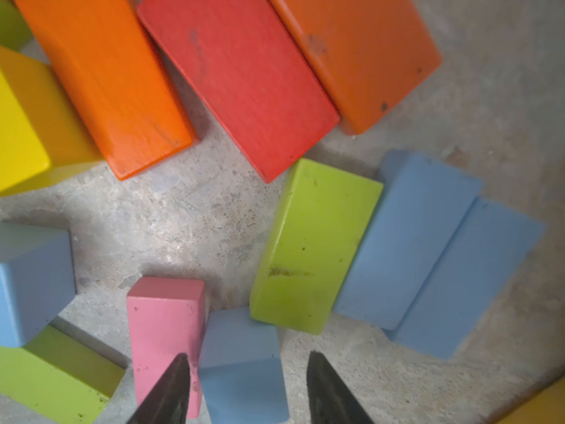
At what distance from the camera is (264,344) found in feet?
0.290

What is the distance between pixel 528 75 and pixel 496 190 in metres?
0.038

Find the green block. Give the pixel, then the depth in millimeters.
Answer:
[314, 242], 91 millimeters

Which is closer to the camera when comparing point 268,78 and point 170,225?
point 268,78

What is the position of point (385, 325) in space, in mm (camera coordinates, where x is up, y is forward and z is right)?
(-43, 105, 41)

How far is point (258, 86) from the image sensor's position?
7.6 cm

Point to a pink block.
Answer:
[162,325]

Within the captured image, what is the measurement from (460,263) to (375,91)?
67 millimetres

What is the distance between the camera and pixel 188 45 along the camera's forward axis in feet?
0.230

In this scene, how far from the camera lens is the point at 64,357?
0.094 metres

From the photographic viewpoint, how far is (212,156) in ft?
0.301

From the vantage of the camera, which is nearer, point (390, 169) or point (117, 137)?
point (117, 137)

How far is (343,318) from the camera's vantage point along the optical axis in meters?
0.118

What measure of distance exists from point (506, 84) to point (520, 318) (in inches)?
3.91

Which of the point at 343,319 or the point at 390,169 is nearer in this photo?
the point at 390,169

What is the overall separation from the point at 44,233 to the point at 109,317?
1.76 inches

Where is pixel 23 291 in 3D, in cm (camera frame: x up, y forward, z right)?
(-2.5, 7.0, -8.8)

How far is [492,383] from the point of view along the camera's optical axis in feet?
0.458

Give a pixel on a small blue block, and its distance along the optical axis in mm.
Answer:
[242,385], 84 mm

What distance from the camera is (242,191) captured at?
9.6 cm
